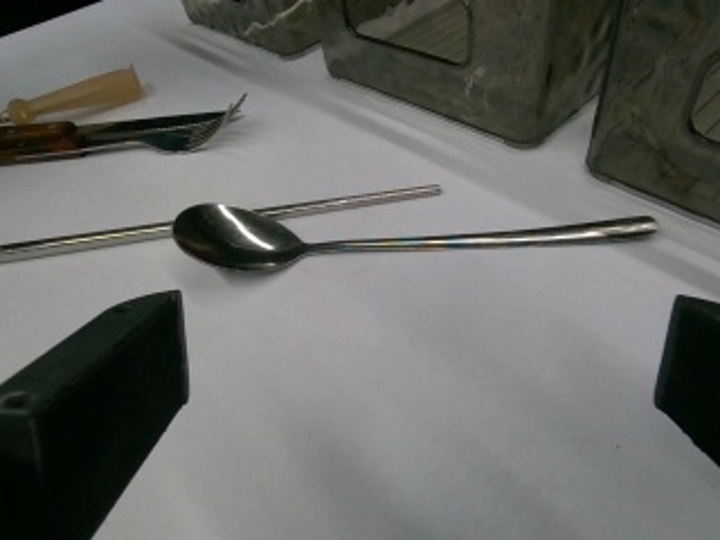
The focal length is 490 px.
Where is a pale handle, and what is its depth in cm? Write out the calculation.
Pixel: (111, 88)
Edge pixels: (11, 116), (139, 81)
Apparent size = √((139 − 11)² + (116 − 81)²) = 133 px
Physical size ≈ 8.1 cm
Distance from the camera = focal length × physical size ÷ apparent size = 490 × 8.1 ÷ 133 = 29.8 cm
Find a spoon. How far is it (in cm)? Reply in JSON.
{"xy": [226, 235], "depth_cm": 19.2}
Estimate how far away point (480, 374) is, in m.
0.15
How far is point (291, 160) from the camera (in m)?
0.24
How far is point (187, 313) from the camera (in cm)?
18.7
